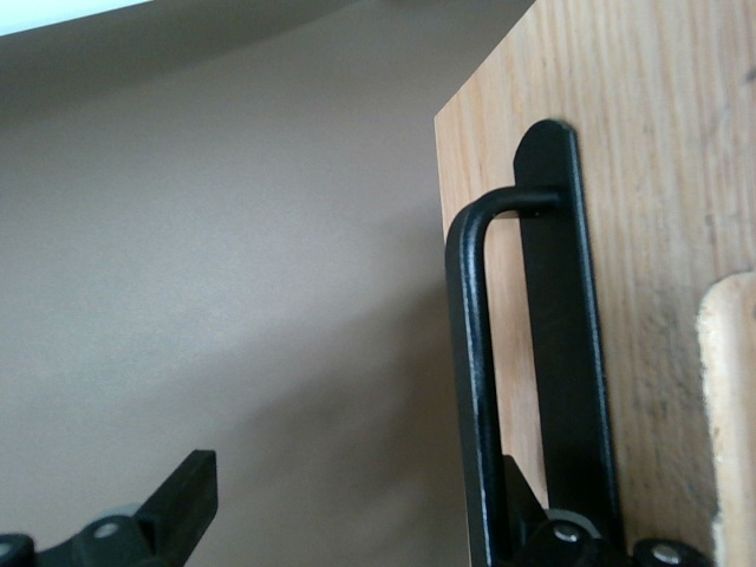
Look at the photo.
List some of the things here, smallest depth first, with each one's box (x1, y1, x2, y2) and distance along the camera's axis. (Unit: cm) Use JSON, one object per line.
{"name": "wooden door", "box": [436, 0, 756, 565], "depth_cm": 10.4}
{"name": "black metal door handle", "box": [447, 120, 624, 567], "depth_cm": 13.2}

